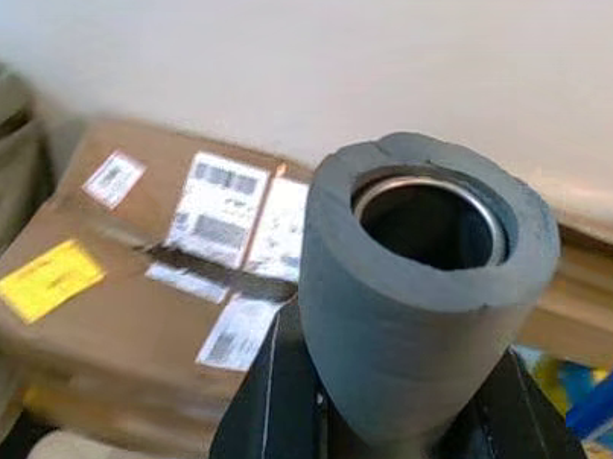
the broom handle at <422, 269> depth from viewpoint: 6.0 cm
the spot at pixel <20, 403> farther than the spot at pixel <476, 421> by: 72.9 cm
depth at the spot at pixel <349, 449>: 7.8 cm
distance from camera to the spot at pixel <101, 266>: 69.5 cm
